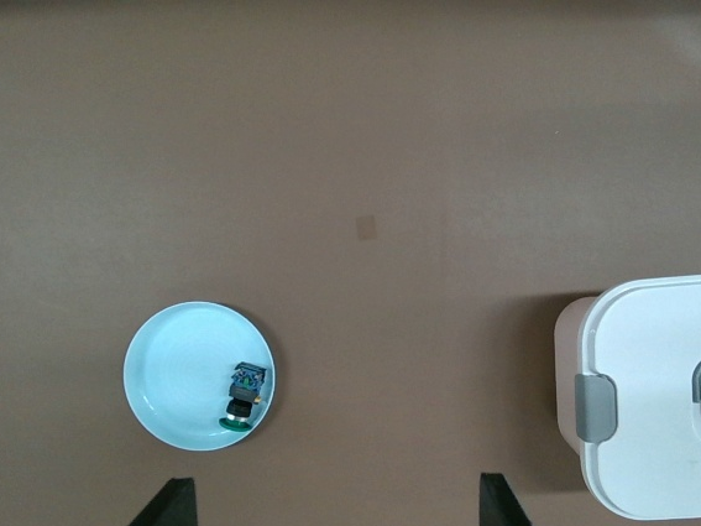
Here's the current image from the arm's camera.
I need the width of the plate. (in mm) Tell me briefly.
Around 184 millimeters across.

